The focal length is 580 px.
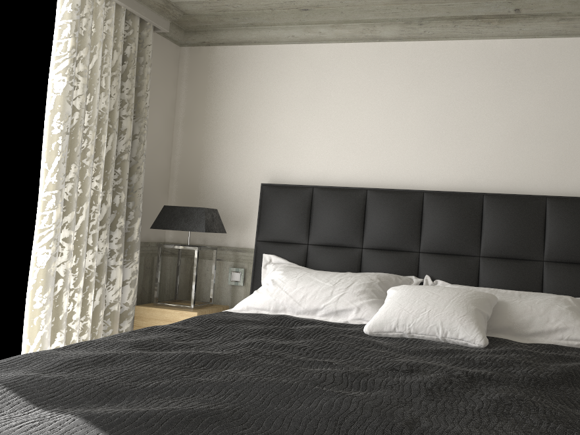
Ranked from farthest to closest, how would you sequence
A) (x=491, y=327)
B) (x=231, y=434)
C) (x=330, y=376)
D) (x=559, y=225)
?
(x=559, y=225), (x=491, y=327), (x=330, y=376), (x=231, y=434)

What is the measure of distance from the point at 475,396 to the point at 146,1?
3.24 meters

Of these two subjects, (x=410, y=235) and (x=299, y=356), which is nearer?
(x=299, y=356)

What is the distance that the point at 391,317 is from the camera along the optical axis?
2.92m

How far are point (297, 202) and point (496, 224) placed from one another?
1.39 metres

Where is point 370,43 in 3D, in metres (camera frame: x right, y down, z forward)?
(0.58, -1.26, 4.10)

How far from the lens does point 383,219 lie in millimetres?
3858

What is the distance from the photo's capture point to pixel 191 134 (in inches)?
182

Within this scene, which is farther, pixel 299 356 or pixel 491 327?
pixel 491 327

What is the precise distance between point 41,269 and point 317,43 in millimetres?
2378

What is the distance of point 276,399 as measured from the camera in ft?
5.73

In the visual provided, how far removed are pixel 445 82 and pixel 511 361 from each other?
2201mm

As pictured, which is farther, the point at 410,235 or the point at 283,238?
the point at 283,238

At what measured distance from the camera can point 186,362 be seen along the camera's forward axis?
2.18 metres

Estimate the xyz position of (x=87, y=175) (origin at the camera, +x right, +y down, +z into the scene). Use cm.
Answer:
(-121, -26, 367)

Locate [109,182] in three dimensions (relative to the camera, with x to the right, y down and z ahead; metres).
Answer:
(-1.13, -0.22, 3.85)

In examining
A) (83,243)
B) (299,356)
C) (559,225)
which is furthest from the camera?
(83,243)

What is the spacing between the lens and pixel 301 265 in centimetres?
407

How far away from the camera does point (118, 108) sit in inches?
153

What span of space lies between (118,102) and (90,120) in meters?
0.27

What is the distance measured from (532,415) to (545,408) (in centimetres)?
9

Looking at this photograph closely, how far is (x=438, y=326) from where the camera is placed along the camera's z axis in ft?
9.19

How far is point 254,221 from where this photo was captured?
4379 millimetres
